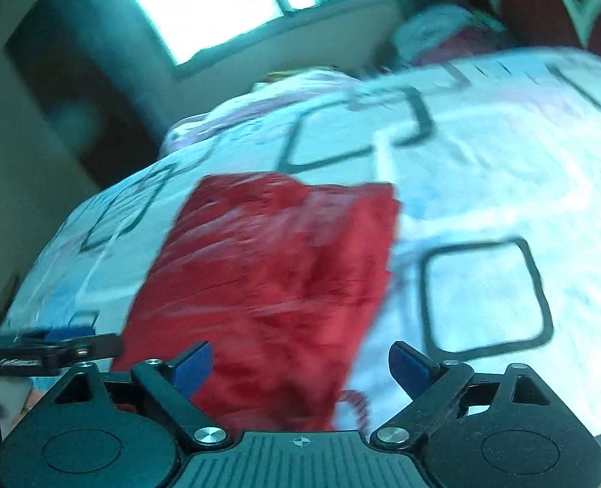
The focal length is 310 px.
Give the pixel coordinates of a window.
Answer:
[218,15]

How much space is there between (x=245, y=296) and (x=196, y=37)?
7.271 ft

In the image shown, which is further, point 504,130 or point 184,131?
point 184,131

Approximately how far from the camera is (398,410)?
179 mm

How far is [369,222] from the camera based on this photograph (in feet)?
0.765

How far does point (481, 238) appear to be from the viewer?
0.248m

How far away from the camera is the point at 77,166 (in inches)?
88.18

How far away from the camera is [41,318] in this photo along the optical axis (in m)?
0.511

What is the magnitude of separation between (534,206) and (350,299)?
0.717ft

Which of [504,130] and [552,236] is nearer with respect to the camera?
[552,236]

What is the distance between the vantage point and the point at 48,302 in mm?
544

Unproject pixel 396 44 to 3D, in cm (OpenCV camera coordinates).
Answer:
(50.2, -107.4, 136.5)

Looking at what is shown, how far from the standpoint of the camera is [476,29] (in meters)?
0.956

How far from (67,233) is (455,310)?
1054 millimetres

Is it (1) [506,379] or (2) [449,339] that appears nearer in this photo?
(1) [506,379]

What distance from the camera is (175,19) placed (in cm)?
161.2

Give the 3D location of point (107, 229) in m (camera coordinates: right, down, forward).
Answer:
(-0.452, -0.043, 0.639)

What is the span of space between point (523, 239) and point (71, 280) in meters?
0.775
